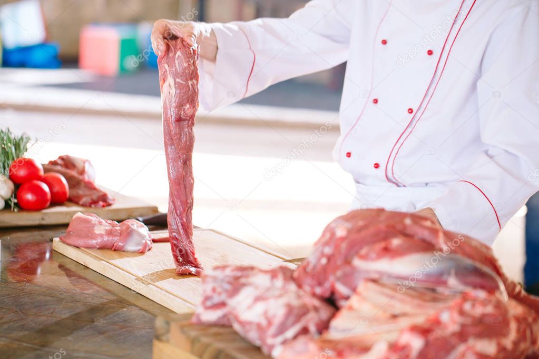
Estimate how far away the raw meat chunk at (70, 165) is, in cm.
276.4
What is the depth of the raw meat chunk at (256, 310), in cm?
119.3
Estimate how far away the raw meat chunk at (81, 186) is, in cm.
264.3
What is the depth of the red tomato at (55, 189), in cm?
256.4
